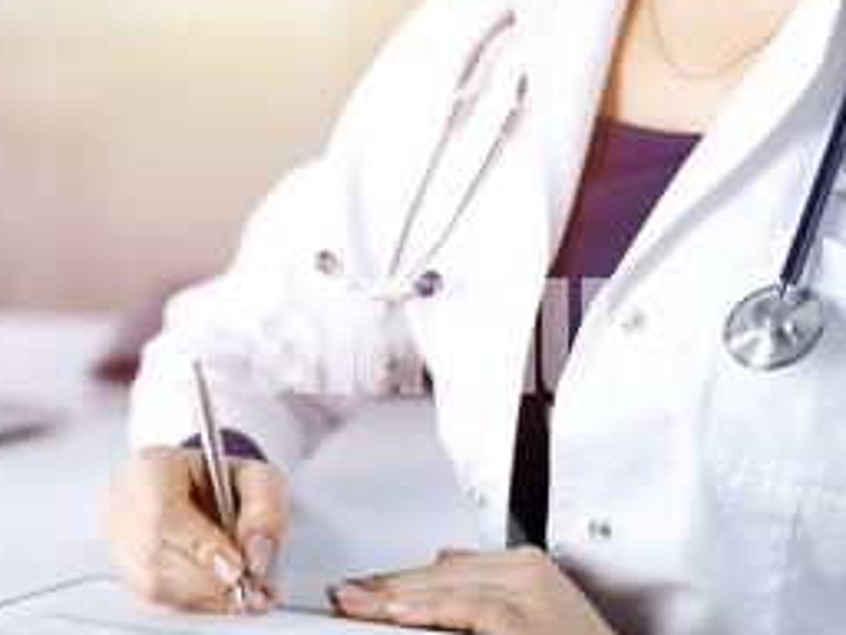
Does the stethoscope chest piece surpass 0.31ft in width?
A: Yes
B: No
B
